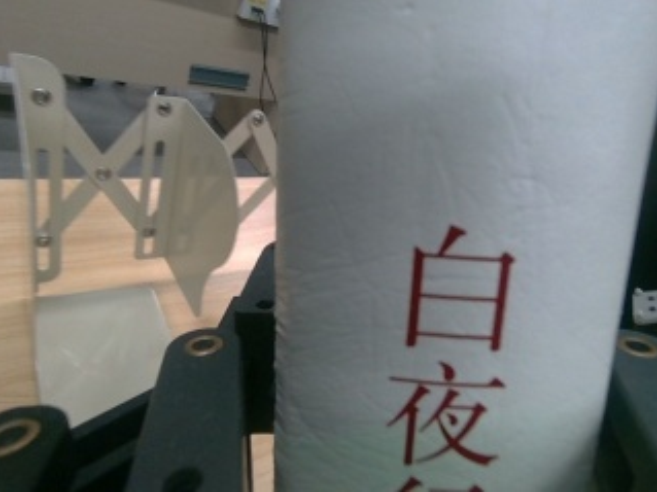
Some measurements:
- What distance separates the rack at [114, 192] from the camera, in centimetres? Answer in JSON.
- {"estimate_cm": 31.2}
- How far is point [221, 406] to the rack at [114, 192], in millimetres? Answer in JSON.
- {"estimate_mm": 289}
